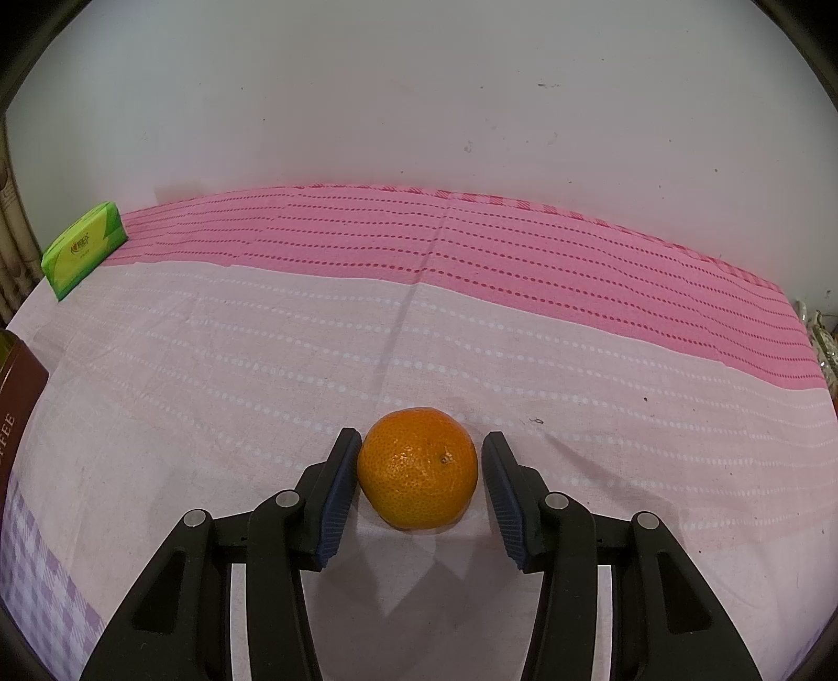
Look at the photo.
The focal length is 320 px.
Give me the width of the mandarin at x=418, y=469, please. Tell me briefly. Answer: Probably around 40 mm.
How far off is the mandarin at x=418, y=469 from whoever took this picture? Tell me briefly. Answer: Its depth is about 93 mm.
